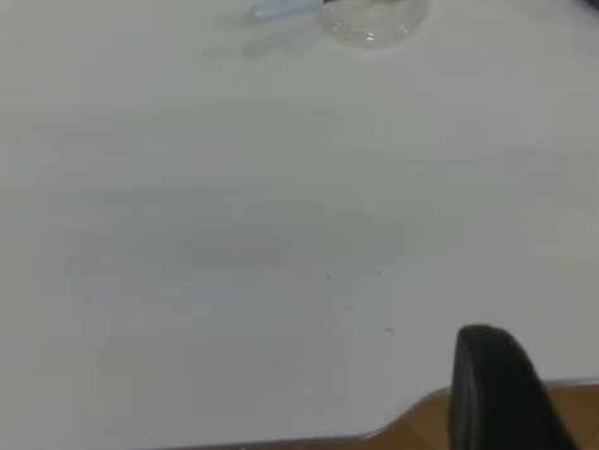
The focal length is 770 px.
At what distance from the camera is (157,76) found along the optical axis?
0.553 metres

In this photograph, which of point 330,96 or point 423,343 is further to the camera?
point 330,96

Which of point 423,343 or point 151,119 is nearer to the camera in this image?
point 423,343

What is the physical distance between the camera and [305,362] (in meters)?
0.478

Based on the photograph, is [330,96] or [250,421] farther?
[330,96]

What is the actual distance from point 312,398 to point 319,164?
15.9cm

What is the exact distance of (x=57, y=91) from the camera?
54.3 centimetres

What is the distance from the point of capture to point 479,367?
109mm

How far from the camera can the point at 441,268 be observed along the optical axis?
0.506 m

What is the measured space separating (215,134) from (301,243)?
100mm

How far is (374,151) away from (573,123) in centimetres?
14.3

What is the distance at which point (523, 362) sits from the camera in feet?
0.367

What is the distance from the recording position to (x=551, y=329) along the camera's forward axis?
1.622ft

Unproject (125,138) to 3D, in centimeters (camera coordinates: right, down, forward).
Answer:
(-12.0, -6.0, 53.2)

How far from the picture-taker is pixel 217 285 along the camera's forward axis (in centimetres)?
49.4

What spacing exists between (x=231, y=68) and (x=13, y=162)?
0.542ft

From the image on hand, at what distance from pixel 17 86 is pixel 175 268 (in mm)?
180

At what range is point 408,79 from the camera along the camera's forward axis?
0.562 metres

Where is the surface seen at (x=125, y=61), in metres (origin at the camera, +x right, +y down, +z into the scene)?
(-0.126, -0.119, 0.556)

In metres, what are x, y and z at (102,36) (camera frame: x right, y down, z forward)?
(-0.144, -0.139, 0.564)

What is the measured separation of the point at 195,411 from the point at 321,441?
3.06 inches
